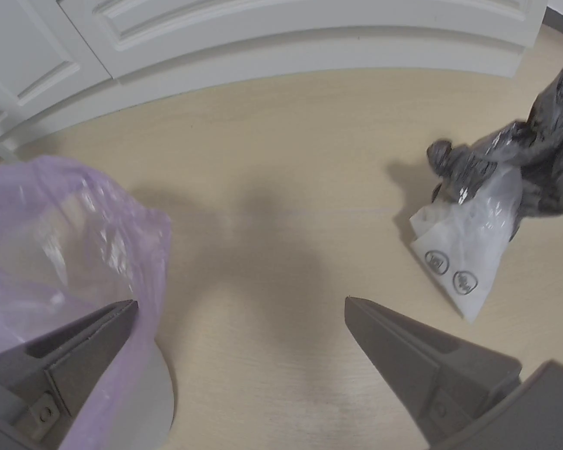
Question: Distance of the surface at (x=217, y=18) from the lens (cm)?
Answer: Roughly 22.7 centimetres

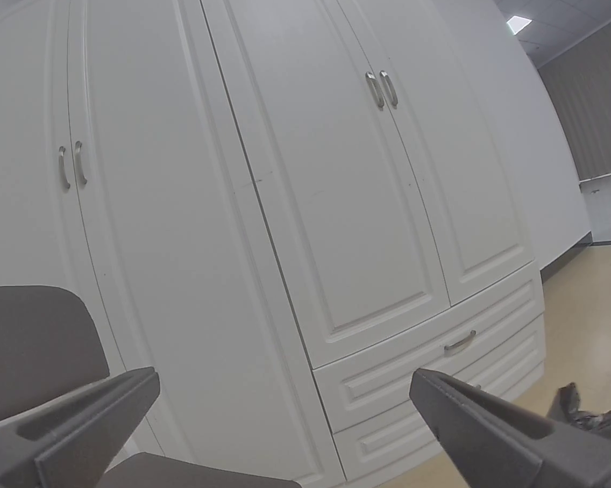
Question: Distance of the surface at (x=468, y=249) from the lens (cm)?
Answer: Roughly 71.2 centimetres

